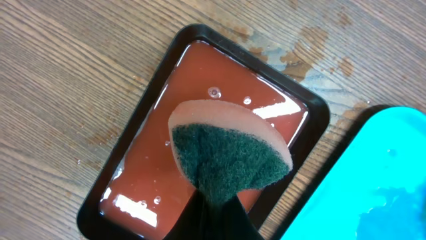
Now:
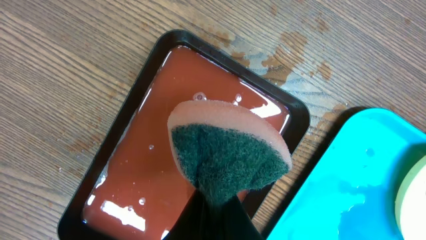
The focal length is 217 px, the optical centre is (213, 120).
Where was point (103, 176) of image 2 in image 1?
[120, 169]
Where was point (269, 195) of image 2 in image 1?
[285, 194]
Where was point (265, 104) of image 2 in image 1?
[283, 101]
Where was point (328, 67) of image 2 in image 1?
[350, 63]
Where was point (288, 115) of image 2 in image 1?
[306, 112]
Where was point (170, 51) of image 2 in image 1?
[188, 46]
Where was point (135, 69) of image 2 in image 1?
[152, 64]
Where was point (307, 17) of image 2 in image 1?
[329, 11]
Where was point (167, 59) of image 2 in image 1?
[184, 54]
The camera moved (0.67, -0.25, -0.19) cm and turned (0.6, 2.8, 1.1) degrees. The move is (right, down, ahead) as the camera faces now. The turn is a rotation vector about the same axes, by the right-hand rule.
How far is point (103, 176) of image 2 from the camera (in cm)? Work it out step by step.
Same point in image 1: (120, 169)
Lens distortion: small
Corrected for the turn = (120, 169) rotated by (-0.6, -2.8, -1.1) degrees = (108, 174)
Disparity in x = 108 - 103 = 5 px, too small to triangulate
Estimated depth: about 26.8 cm
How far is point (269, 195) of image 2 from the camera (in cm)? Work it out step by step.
Same point in image 1: (285, 194)
Lens distortion: small
Corrected for the turn = (285, 194) rotated by (-0.6, -2.8, -1.1) degrees = (275, 194)
Disparity in x = 275 - 269 = 6 px, too small to triangulate
Estimated depth: about 28.6 cm
